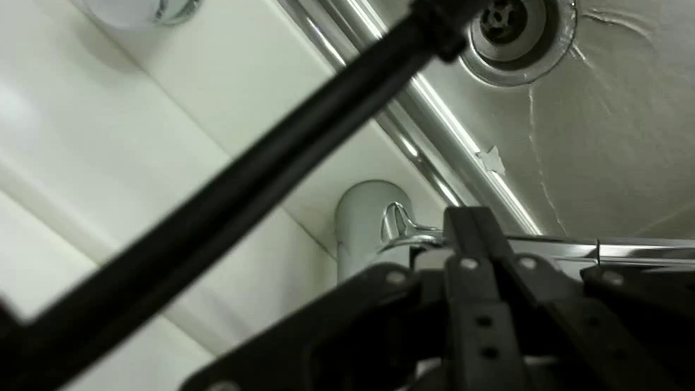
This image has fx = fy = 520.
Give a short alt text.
Robot gripper beside a metal sink

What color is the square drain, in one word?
Round

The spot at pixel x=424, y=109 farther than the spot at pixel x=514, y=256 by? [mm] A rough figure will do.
342mm

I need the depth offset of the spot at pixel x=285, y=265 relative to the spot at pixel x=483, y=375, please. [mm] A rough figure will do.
266mm

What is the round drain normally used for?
Letting water out

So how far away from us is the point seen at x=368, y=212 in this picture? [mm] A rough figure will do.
370mm

